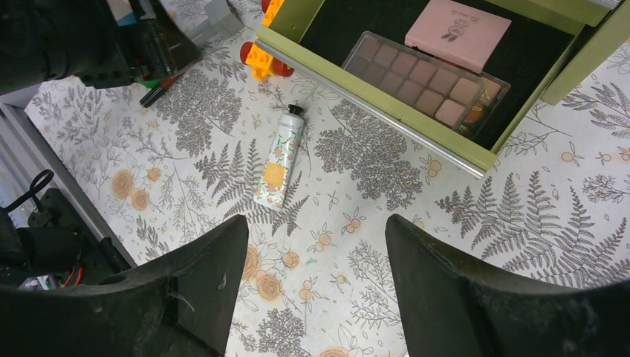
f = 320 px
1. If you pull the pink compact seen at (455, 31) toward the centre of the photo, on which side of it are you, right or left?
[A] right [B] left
B
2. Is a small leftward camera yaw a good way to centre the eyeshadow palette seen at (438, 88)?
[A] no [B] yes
A
